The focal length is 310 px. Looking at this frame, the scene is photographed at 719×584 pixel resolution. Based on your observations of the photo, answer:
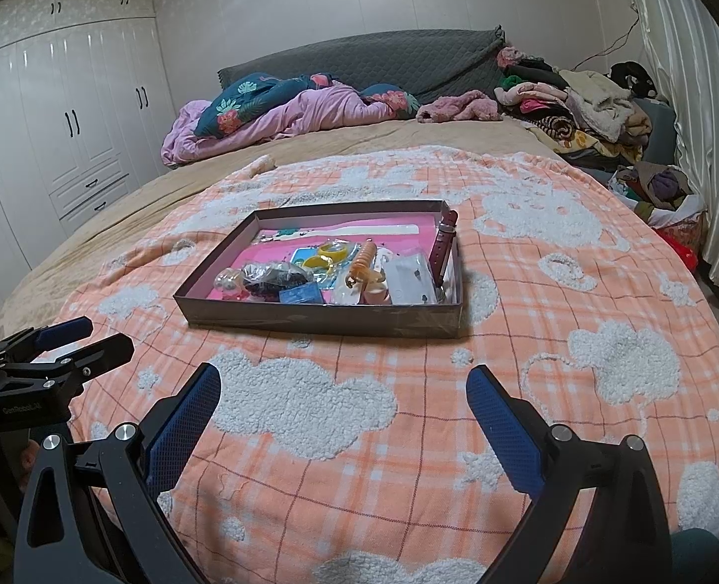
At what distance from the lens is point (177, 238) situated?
1.566 ft

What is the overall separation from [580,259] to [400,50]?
199.6 cm

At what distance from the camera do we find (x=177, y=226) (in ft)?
1.95

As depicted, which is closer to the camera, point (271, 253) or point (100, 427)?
point (100, 427)

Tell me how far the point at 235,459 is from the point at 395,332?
0.567ft

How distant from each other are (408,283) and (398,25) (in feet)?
7.42

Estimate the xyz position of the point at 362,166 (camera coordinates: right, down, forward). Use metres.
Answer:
(0.009, -0.311, 0.717)

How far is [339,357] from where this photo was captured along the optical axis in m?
0.27

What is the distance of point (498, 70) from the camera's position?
4.773 feet

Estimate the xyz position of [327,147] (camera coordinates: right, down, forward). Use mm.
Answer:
(-113, -528, 1027)

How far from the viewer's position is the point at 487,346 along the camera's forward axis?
0.801 feet

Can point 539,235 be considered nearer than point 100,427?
No

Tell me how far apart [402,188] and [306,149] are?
2.199 feet

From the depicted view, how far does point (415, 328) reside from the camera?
0.26 m

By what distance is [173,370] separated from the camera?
10.54 inches

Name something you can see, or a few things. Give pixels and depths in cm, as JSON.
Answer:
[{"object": "dark red strap", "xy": [445, 244], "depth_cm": 28.2}]

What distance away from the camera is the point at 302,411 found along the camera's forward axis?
22.9 centimetres

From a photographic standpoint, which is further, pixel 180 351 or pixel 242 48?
pixel 242 48
